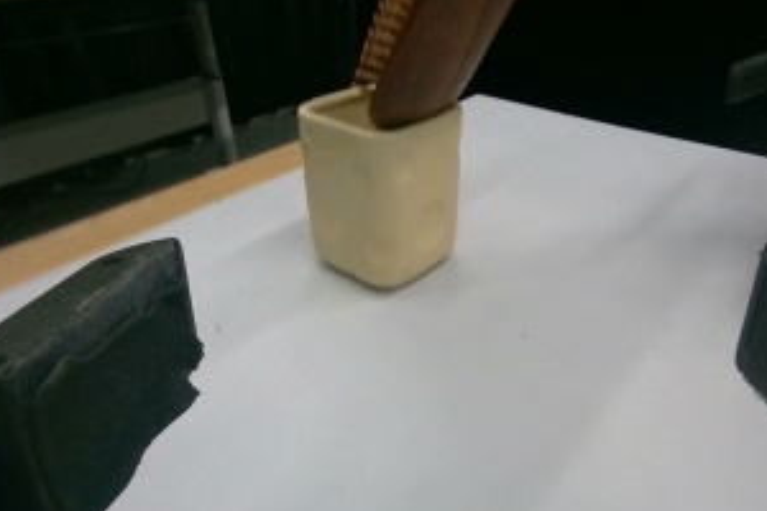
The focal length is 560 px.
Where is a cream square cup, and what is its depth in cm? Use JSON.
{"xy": [384, 172], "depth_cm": 31.4}
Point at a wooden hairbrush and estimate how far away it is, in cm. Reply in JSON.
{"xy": [441, 14], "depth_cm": 26.8}
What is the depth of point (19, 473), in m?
0.063
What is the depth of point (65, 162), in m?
1.552
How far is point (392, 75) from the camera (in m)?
0.281
